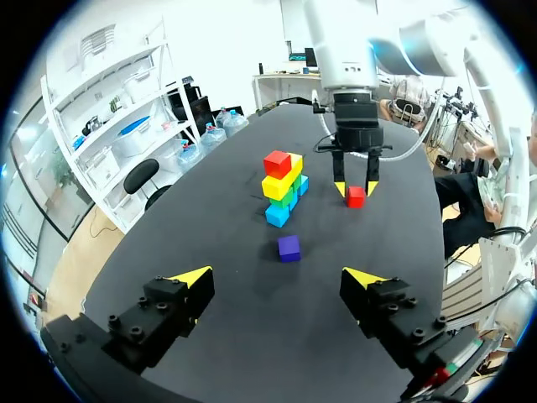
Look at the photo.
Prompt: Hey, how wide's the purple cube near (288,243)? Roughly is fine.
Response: My estimate is 0.03 meters.

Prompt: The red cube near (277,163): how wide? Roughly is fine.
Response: Something like 0.04 meters.

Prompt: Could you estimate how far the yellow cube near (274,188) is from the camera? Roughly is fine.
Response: Roughly 0.26 meters from the viewpoint.

